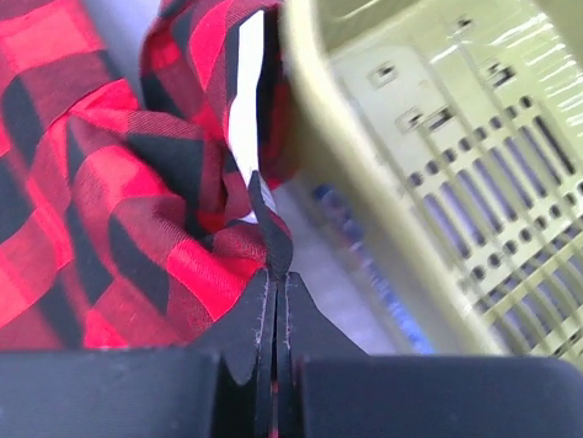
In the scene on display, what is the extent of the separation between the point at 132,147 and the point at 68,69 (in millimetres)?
71

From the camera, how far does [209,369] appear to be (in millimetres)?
39

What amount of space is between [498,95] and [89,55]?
10.94 inches

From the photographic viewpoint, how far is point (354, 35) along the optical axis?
32.3 cm

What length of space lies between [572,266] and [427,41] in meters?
0.190

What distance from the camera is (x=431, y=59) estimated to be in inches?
13.51

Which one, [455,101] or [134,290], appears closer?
[134,290]

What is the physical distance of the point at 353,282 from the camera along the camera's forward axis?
326 mm

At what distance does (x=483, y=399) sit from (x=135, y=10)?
35.4 cm

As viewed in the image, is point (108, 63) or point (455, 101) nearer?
point (108, 63)

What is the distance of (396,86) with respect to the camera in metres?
0.335

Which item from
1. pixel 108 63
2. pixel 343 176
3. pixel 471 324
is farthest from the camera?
pixel 108 63

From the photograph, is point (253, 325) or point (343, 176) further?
point (343, 176)

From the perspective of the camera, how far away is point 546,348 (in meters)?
0.326

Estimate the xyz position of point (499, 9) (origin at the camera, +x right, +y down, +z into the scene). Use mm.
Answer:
(155, -156, 359)

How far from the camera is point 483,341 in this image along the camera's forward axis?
161 mm

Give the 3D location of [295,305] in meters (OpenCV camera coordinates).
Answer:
(0.001, 0.020, 0.111)

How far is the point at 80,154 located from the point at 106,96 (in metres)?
0.046

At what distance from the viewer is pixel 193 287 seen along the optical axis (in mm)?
187

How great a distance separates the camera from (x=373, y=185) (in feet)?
0.543

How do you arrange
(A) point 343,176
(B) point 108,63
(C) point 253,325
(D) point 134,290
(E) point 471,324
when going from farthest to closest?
(B) point 108,63
(D) point 134,290
(A) point 343,176
(E) point 471,324
(C) point 253,325

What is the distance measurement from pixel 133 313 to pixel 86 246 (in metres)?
0.044

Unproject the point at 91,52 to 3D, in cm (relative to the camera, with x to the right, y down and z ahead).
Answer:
(-11.5, -9.6, 27.5)
